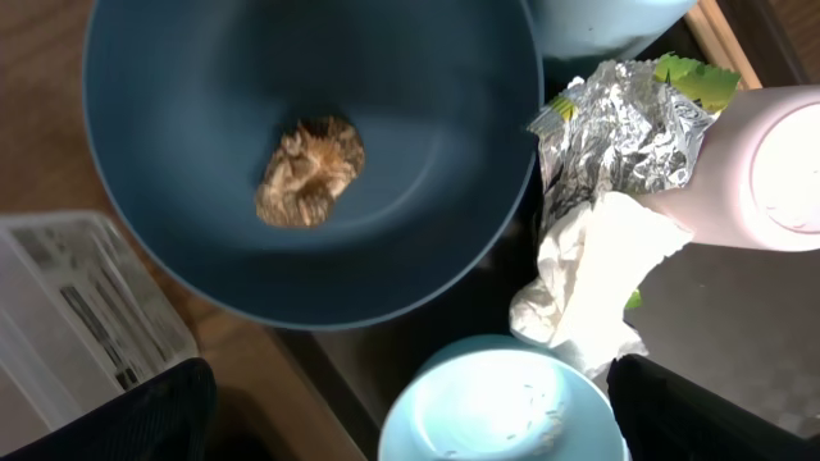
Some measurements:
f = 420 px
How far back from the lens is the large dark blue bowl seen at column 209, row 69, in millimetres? ~212 millimetres
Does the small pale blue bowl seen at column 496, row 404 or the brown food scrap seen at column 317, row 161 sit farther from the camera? the small pale blue bowl
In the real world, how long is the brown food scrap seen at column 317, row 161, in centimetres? ~6.0 centimetres
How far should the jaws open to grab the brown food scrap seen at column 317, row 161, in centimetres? ~3.9 centimetres
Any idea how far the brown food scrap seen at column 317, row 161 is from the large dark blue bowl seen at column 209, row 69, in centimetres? ~7.5 centimetres
